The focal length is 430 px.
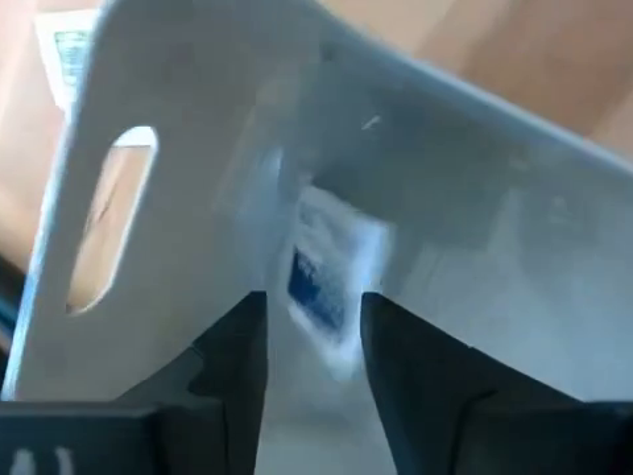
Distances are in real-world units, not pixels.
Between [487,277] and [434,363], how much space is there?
0.093 m

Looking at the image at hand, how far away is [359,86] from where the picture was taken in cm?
14.3

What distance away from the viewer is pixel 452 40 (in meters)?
0.139

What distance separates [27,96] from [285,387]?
0.557 ft

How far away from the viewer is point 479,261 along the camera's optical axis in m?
0.154

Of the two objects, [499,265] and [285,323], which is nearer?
[499,265]

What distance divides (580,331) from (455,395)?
0.375ft

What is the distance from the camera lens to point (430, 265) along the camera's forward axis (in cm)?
15.8

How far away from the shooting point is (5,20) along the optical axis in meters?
0.168

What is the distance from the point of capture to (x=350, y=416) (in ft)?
0.592

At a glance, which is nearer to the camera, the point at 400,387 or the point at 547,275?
the point at 400,387

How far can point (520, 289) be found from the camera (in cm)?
15.4

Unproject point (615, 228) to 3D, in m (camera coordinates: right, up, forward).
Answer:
(0.093, 0.003, 0.142)

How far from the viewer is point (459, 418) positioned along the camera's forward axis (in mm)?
63

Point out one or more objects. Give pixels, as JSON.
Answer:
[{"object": "blue-printed white packet", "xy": [325, 269]}]

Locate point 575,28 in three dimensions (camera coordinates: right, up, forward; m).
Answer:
(0.076, 0.062, 0.132)

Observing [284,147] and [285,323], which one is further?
[285,323]

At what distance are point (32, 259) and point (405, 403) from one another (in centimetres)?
20.2
